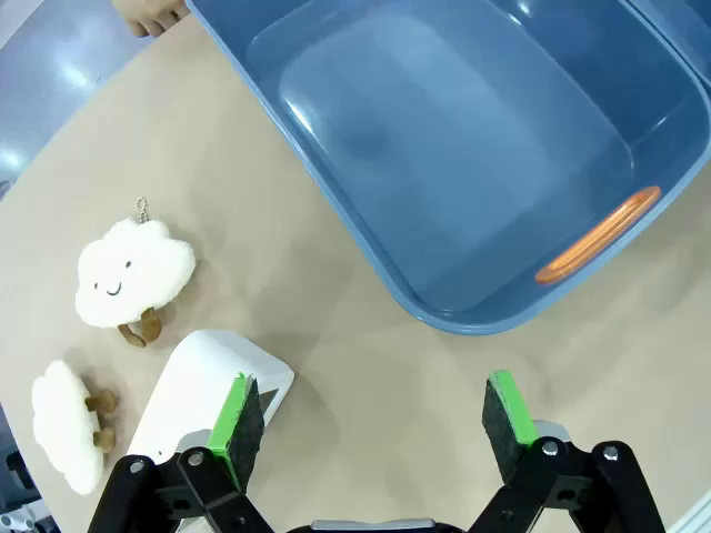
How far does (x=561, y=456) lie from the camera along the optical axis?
0.289 feet

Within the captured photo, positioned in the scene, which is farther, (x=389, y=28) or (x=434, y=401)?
(x=389, y=28)

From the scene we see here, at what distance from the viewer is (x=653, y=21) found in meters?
0.142

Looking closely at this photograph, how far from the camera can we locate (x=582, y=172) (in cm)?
23.0

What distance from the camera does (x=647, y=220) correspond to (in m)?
0.137

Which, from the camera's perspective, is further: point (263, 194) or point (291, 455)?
point (263, 194)

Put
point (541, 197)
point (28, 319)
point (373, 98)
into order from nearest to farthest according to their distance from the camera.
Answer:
1. point (541, 197)
2. point (373, 98)
3. point (28, 319)

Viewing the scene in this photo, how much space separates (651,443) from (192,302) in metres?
0.336

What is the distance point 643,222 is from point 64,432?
381 millimetres

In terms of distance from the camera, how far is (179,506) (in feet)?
0.283

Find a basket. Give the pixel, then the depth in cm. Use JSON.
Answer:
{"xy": [479, 144], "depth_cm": 24.4}

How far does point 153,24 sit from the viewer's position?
0.325 metres

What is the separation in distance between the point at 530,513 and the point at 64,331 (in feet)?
1.173

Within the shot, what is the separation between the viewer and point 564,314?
227 mm

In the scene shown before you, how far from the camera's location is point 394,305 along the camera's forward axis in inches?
9.61

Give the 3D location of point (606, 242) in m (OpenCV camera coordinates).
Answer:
(0.110, -0.013, 0.153)

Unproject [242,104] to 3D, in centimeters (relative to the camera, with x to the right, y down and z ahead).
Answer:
(-8.5, -12.8, 28.1)

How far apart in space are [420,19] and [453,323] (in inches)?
9.56
